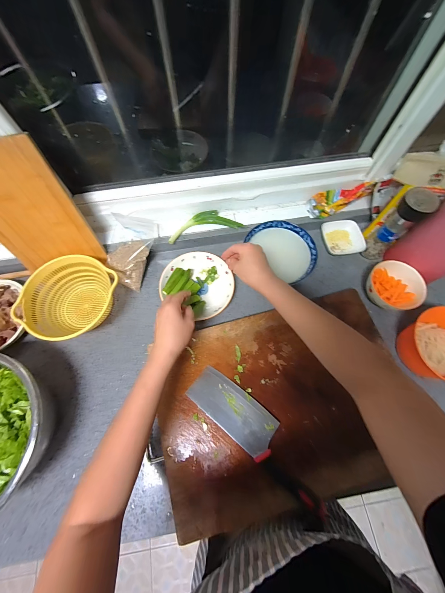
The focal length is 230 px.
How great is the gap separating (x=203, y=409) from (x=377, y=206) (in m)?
0.620

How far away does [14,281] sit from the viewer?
1.864 feet

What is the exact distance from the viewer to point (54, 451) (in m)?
0.455

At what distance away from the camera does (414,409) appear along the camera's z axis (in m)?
0.238

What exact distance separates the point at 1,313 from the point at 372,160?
0.925 m

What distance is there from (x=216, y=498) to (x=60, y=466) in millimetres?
308

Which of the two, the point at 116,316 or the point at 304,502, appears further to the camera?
the point at 116,316

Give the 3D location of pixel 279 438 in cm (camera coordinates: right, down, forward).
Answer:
(10.7, 26.8, 43.3)

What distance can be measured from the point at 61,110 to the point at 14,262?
50.7cm

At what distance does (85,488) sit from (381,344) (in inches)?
22.08

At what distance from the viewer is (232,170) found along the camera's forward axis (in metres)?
0.546

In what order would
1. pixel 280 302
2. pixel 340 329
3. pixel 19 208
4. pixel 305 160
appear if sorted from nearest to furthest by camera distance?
1. pixel 340 329
2. pixel 280 302
3. pixel 19 208
4. pixel 305 160

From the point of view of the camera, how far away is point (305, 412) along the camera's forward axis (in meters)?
0.452

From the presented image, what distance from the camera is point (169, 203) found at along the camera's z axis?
562mm

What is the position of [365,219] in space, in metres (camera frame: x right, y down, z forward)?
(0.383, -0.205, 0.617)

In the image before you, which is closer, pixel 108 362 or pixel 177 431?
pixel 177 431

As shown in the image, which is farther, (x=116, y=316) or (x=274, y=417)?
(x=116, y=316)

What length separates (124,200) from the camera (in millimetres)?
545

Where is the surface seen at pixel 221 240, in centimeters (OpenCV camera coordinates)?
(-0.1, -14.7, 59.9)

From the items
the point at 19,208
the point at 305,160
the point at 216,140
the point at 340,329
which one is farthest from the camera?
the point at 216,140

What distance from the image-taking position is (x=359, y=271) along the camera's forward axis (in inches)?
23.28

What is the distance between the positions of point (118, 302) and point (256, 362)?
1.185ft

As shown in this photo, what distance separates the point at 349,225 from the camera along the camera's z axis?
2.008 ft
